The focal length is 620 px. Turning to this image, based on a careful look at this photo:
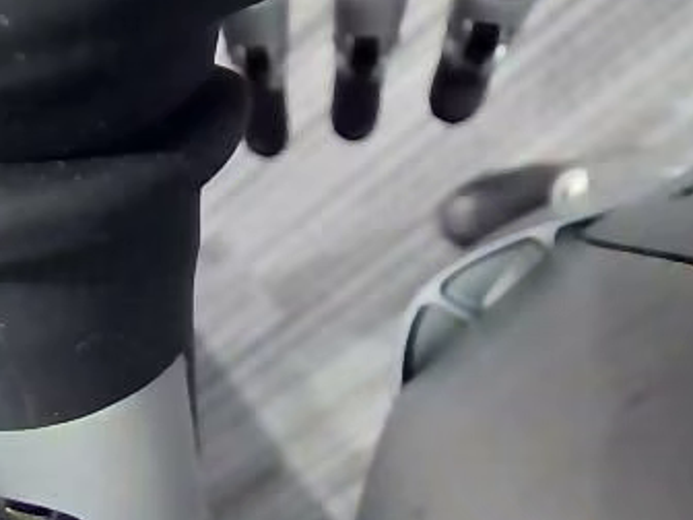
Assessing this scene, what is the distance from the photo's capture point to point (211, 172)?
0.209 ft

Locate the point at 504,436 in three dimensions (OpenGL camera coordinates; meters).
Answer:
(0.034, -0.038, -0.141)

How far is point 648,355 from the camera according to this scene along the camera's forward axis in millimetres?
130

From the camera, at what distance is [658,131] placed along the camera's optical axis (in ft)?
1.752

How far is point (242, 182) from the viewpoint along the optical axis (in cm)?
62.7

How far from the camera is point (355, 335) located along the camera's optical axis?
0.619m

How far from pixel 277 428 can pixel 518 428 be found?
0.541 meters

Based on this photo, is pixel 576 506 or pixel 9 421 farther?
pixel 576 506

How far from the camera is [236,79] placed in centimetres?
6.6

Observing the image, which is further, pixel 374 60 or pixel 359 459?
pixel 359 459

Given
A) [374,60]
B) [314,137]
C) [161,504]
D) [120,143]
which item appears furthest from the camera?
[314,137]

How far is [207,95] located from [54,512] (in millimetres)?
45

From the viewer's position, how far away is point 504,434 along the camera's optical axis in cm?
14.2

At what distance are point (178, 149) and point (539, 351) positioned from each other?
5.22 inches

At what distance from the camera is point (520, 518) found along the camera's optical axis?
11.7 centimetres

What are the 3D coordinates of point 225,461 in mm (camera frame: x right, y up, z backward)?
(-129, -213, -670)

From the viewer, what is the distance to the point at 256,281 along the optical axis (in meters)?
0.637

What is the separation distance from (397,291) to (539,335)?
0.427 meters

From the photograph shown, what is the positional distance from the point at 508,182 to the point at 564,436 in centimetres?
46.5

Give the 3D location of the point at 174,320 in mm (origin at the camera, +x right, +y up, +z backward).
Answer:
(-19, -7, -68)

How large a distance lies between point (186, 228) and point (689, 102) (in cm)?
56.5

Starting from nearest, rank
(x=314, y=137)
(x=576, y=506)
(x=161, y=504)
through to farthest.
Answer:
(x=161, y=504), (x=576, y=506), (x=314, y=137)

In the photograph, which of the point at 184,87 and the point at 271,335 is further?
the point at 271,335
